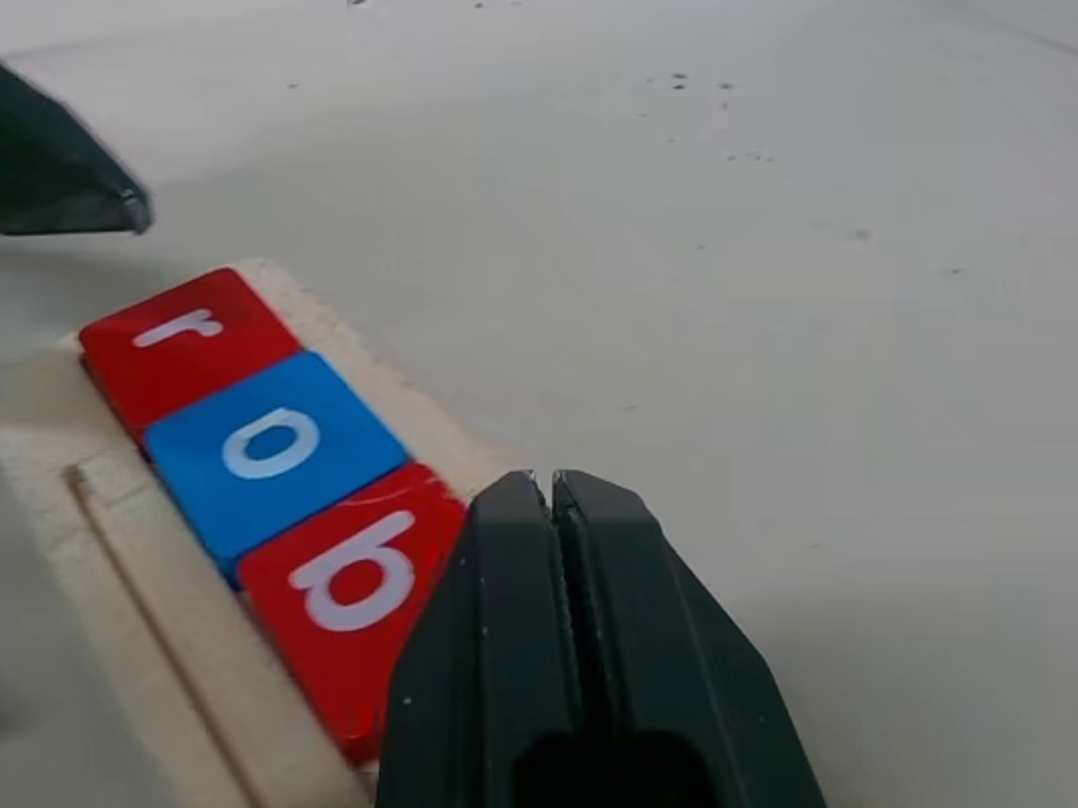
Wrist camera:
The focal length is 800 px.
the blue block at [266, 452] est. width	3.1 cm
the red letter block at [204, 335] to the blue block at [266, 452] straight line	3.0 cm
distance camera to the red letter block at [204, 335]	13.3 cm
